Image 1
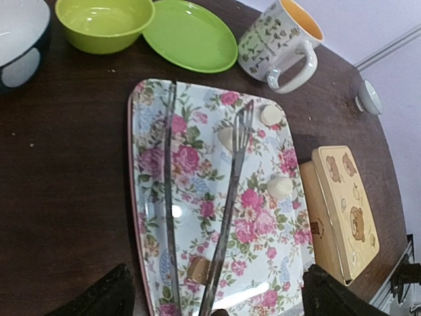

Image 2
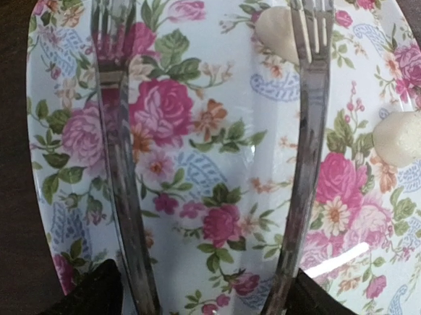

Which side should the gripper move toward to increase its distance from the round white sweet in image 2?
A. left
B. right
A

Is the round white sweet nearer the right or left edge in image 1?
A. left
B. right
B

